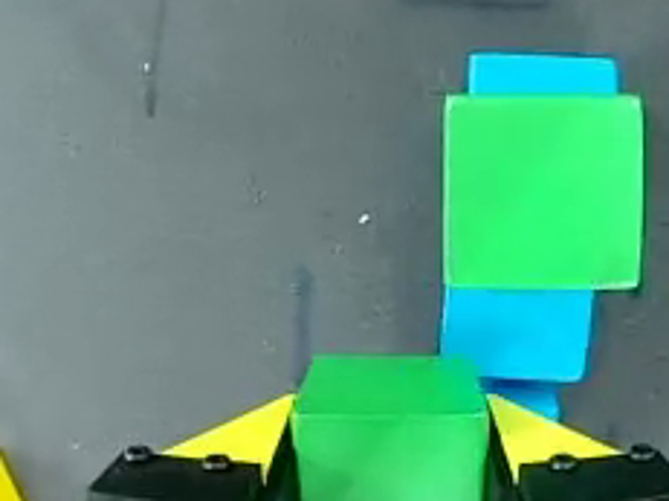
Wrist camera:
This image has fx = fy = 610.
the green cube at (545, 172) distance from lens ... 8.9 cm.
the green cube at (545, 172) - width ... 3.0 cm.
